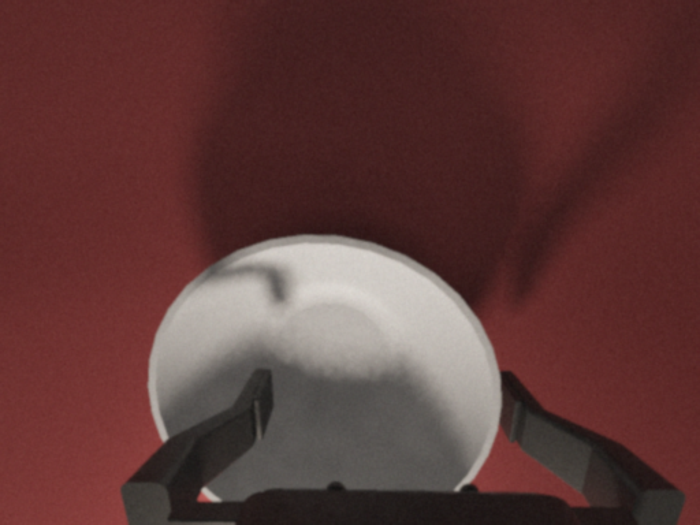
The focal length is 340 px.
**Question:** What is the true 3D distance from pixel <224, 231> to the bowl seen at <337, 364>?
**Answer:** roughly 0.088 m

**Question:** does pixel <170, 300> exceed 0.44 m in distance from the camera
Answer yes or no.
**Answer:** no

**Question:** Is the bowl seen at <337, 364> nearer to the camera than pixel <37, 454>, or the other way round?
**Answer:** the bowl seen at <337, 364>

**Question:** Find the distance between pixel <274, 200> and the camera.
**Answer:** roughly 0.162 m

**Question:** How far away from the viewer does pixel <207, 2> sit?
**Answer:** roughly 0.143 m

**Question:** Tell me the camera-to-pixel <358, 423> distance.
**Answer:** roughly 0.183 m

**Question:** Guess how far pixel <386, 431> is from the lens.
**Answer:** roughly 0.177 m

